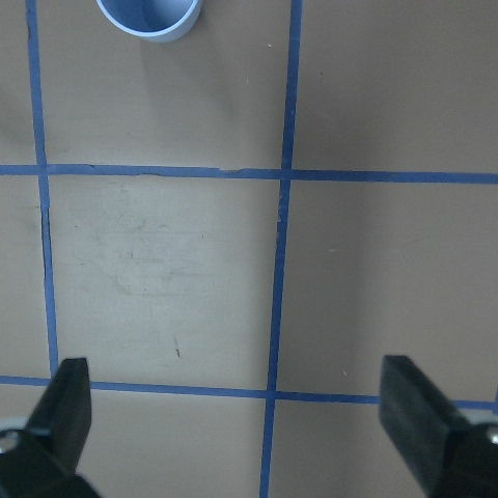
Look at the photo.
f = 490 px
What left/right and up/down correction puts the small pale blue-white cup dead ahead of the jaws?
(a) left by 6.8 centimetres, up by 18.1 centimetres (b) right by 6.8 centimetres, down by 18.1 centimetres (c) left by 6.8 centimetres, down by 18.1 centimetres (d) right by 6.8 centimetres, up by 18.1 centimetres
a
